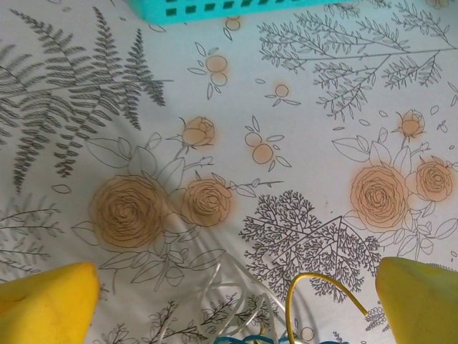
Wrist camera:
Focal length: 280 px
how far left right up down to get on the teal basket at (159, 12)
Use centimeters. A rough figure will do.
4 left; 8 up
How far should I advance the hand so its fingertips are level with the teal basket, in centimeters? A rough figure will do. Digits only.
10
